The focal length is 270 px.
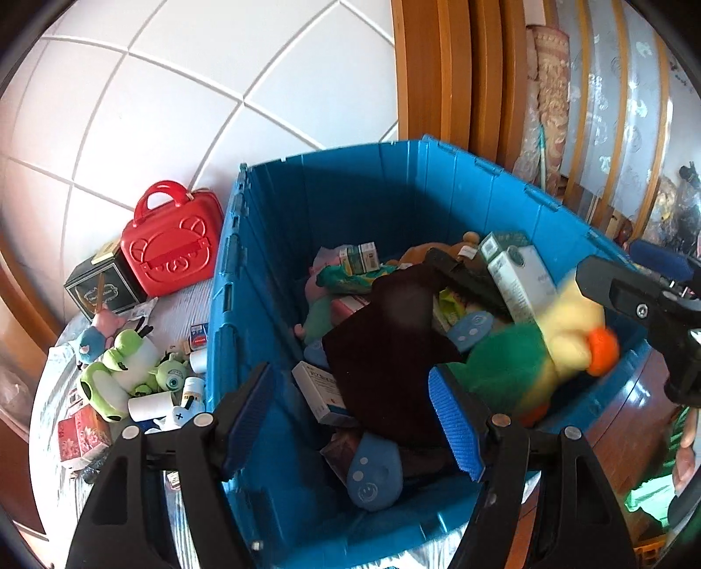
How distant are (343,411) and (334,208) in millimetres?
422

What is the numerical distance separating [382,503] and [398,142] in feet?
1.939

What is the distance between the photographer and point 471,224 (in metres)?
0.428

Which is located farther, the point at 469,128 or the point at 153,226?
the point at 469,128

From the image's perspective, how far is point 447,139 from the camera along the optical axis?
0.648 meters

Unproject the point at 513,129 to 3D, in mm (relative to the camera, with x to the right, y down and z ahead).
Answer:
(553, -565, 659)

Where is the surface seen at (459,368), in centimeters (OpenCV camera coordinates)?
(9.6, 6.4, 21.8)

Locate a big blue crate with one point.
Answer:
(351, 197)

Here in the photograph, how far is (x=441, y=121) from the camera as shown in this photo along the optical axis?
63.0cm

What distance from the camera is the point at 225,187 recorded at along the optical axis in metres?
0.662

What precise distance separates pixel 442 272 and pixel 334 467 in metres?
0.269

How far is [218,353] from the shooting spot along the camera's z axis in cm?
13.6

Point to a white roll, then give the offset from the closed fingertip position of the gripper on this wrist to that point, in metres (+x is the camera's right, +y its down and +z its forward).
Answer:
(151,405), offset (-0.354, 0.161, 0.225)

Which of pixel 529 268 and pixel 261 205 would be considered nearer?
pixel 529 268

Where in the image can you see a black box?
(101, 285)

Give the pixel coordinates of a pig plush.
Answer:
(94, 333)

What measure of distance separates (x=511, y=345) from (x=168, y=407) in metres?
0.517

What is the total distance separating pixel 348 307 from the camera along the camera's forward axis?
36.7cm

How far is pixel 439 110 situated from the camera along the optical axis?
60.4 centimetres

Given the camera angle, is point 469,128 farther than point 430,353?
Yes

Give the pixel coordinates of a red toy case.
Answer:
(171, 245)

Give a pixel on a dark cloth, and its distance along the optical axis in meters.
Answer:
[386, 350], 0.272 meters

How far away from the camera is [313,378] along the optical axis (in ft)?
0.849
